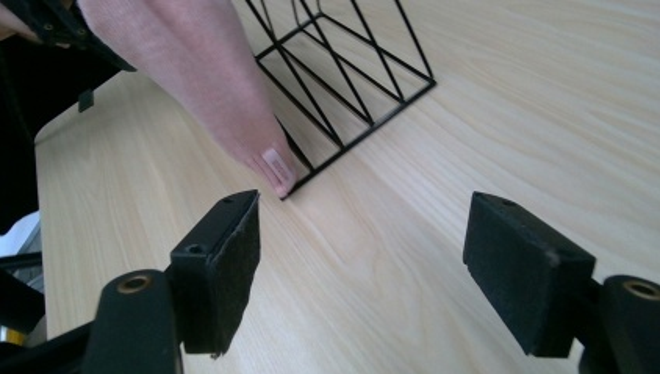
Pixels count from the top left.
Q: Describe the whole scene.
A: A light wood-grain tabletop fills most of the view, with a black wire rack or basket standing near the top. A pink piece of fabric with a small pale label hangs down beside the wire frame, with part of another black gripper-like device at the upper left. Two black gripper jaws reach in from the lower left and lower right.
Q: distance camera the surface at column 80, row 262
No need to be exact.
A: Looking through the camera, the surface at column 80, row 262 is about 311 millimeters away.
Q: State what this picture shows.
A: A robot gripper's black jaws are open over a light wooden table, where a pink cloth hangs next to a black wire frame.
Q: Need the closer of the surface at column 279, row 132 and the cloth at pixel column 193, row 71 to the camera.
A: Between the surface at column 279, row 132 and the cloth at pixel column 193, row 71, the one more in the foreground is the cloth at pixel column 193, row 71.
